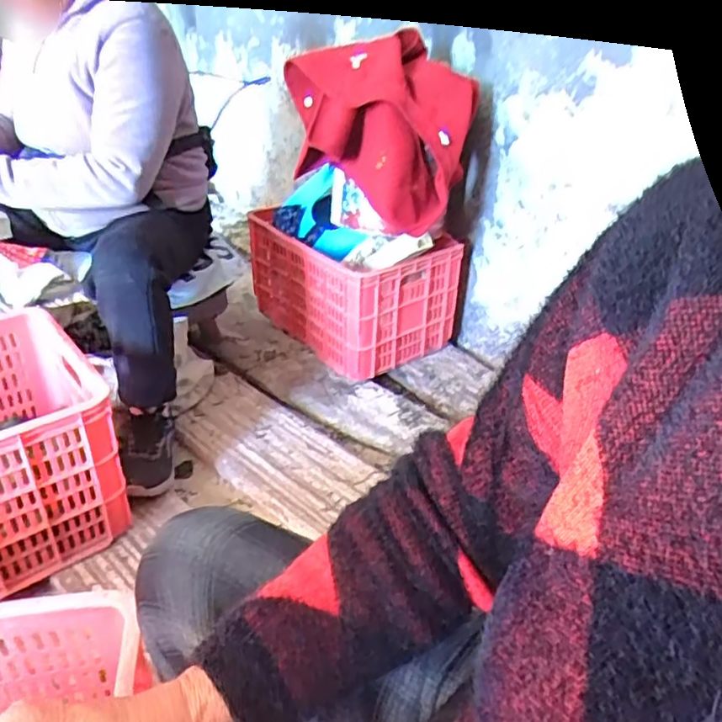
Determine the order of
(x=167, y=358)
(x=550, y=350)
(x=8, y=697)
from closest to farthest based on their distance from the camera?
(x=550, y=350) → (x=8, y=697) → (x=167, y=358)

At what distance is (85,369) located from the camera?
990mm

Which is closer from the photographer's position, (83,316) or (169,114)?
(169,114)

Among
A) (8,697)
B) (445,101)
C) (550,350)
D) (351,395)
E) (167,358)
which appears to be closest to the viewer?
(550,350)

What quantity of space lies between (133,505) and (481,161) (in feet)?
3.628

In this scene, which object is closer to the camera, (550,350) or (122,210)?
(550,350)

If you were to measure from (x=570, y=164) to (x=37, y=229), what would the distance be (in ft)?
3.698

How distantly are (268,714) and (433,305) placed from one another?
4.280 ft

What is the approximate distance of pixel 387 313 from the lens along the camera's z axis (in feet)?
4.862

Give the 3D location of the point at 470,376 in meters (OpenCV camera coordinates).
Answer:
(0.281, 0.040, 1.573)

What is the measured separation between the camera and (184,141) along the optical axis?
1287mm

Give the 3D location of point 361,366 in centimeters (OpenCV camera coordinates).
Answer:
(0.1, 1.3, 150.8)

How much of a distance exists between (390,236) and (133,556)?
867mm

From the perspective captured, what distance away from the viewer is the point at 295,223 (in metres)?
1.573

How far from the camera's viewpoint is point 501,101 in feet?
4.709

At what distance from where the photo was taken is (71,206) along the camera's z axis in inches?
44.89

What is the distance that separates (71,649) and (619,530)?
0.643 meters

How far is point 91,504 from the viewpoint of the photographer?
0.986 m

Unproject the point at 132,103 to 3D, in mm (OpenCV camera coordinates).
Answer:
(-412, -465, 1108)

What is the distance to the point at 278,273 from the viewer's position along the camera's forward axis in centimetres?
168.9

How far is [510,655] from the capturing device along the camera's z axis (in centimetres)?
25.4

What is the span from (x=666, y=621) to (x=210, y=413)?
127.8 cm

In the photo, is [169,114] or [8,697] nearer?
[8,697]
